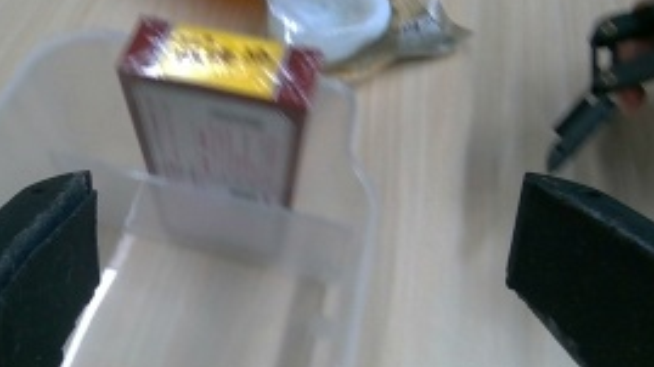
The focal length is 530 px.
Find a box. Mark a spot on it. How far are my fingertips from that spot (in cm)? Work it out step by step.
Where the fingertips would meet: at (302, 203), depth ~ 11.4 cm
Box: at (217, 86), depth ~ 15.4 cm
Forward = object depth - fingertip depth = 15.4 - 11.4 = 4.0 cm
Right of the fingertips ~ -2.1 cm
Down from the fingertips ~ -3.1 cm
Straight-line distance = sqrt(forward**2 + right**2 + down**2) = sqrt(4.0**2 + (-2.1)**2 + (-3.1)**2) = 5.5 cm
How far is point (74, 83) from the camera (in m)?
0.218
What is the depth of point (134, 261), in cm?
25.4
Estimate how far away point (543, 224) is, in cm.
8.7
